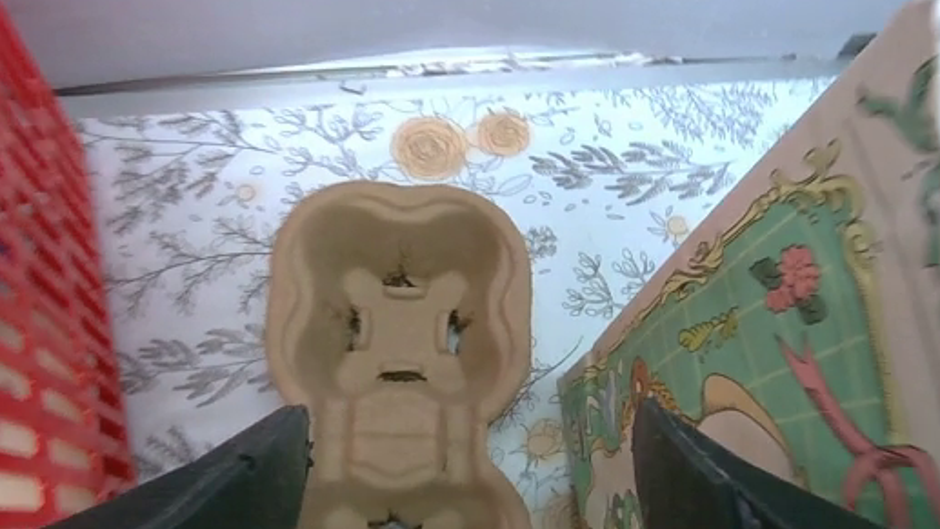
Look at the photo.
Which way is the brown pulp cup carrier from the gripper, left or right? left
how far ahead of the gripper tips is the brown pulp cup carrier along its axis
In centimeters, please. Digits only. 14.3
